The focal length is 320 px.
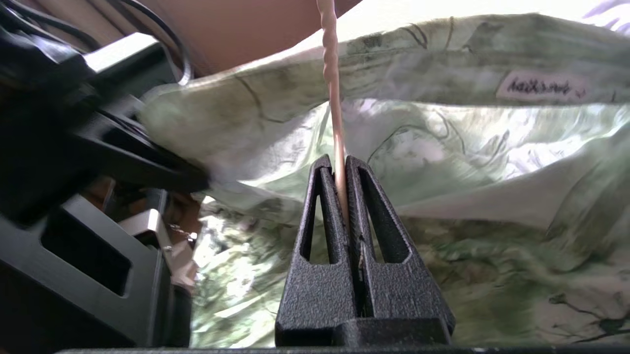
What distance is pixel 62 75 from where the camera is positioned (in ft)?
0.467

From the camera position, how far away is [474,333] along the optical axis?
24.0 cm

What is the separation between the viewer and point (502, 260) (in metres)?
0.259

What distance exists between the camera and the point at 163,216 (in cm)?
62.5

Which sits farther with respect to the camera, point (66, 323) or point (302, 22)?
point (302, 22)

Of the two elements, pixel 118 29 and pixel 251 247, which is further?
pixel 118 29

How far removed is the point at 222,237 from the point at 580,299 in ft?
1.390

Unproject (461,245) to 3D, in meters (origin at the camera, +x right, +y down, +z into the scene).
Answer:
(0.130, 0.060, 0.285)

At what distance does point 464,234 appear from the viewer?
0.285 m

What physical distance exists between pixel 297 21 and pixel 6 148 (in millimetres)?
1503

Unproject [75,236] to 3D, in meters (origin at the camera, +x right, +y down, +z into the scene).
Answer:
(-0.323, 0.078, 0.420)

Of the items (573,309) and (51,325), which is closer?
(573,309)

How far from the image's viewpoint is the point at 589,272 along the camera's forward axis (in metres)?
0.217

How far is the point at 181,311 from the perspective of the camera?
0.565 meters

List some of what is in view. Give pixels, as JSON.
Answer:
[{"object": "hanger", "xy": [335, 98]}]

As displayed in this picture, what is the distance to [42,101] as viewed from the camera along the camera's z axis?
13.8 centimetres

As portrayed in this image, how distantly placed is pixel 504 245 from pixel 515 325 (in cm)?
6.1

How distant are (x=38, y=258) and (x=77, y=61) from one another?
0.992ft
